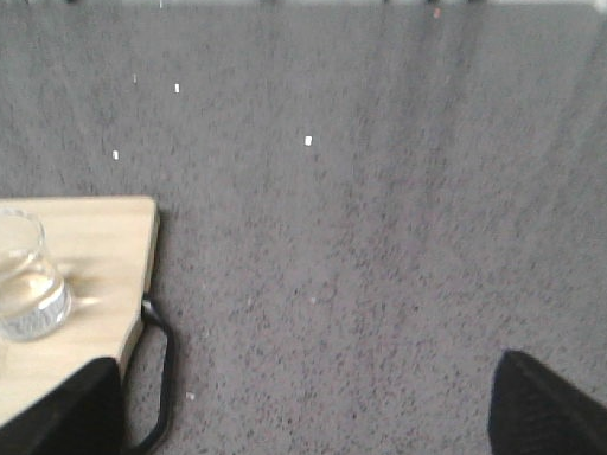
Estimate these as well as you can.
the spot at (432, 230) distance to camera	0.413 m
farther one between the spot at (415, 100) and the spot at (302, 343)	the spot at (415, 100)
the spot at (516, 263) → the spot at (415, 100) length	0.194 m
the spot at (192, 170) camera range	0.452 m
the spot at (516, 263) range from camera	0.393 m
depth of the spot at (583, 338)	0.353 m
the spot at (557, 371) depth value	0.337 m
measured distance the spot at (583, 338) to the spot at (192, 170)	0.297 m
